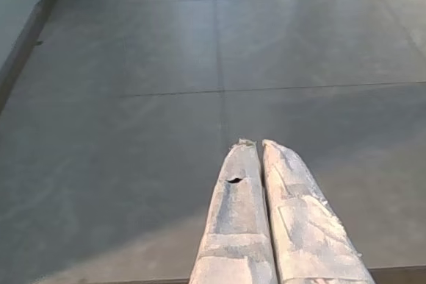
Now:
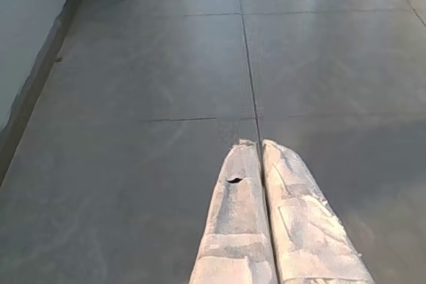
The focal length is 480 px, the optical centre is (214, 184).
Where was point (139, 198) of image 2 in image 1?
[109, 163]
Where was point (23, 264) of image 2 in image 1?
[0, 221]
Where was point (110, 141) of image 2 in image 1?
[84, 114]
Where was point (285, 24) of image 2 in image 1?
[255, 7]
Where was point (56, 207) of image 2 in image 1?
[33, 172]
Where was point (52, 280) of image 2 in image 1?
[27, 234]
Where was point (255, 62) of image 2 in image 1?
[224, 42]
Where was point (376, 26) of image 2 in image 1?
[341, 7]
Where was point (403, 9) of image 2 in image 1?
out of view
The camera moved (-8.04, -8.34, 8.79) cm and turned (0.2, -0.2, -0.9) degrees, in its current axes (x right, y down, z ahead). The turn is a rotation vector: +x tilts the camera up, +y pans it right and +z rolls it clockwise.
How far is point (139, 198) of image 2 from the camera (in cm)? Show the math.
In image 1: (109, 163)
Lens distortion: small
Without the rotation = (109, 163) rotated by (-0.2, 0.2, 0.9) degrees = (111, 163)
Disparity in y = 163 - 198 = -35 px
Pixels from centre = 163 - 184 = -21 px
Depth = (focal length × move down - pixels from centre × move ahead) / disparity = (480 × (-8.34) - (-21) × 8.79) / (-35) = (-4003.2 - (-184.59)) / (-35) = -3818.61 / (-35) = 109.1 cm
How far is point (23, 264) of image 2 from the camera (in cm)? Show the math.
In image 1: (0, 221)
Lens distortion: small
Without the rotation = (0, 221) rotated by (-0.2, 0.2, 0.9) degrees = (1, 219)
Disparity in y = 219 - 264 = -45 px
Pixels from centre = 219 - 184 = 35 px
Depth = (focal length × move down - pixels from centre × move ahead) / disparity = (480 × (-8.34) - 35 × 8.79) / (-45) = (-4003.2 - 307.65) / (-45) = -4310.85 / (-45) = 95.8 cm
